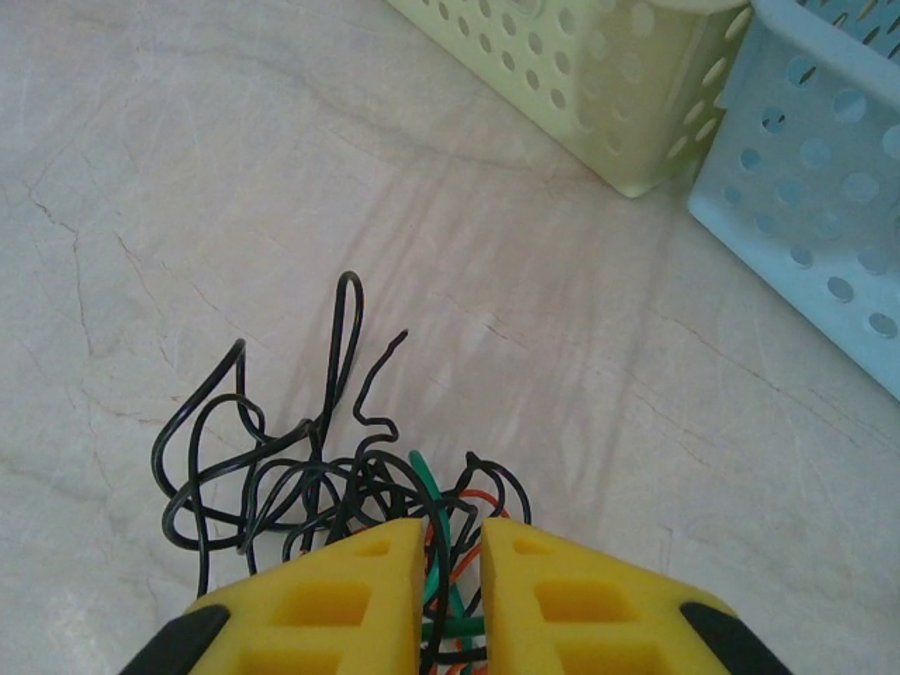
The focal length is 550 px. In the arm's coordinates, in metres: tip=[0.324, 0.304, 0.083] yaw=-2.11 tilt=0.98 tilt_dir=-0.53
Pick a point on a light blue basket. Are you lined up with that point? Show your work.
Light blue basket: at (798, 183)
Going straight down, the gripper lands at: (455, 588)
Offset right in the picture ≈ 0.099 m
Offset up in the picture ≈ 0.099 m
Picture right, in the arm's axes = (cos(yaw), sin(yaw)) = (cos(-2.11), sin(-2.11)) = (-0.513, -0.858)
Picture up, in the arm's axes = (-sin(yaw), cos(yaw)) = (0.858, -0.513)
Move = offset right · picture right + offset up · picture up = 0.099 · (-0.513, -0.858) + 0.099 · (0.858, -0.513) = (0.034, -0.136) m
Goal = tip + move = (0.324, 0.304) + (0.034, -0.136) = (0.358, 0.168) m
Length of the move = √(0.034² + (-0.136)²) = 0.140 m
Lined up (within 0.02 m)? 0.140 ≥ 0.02, so no
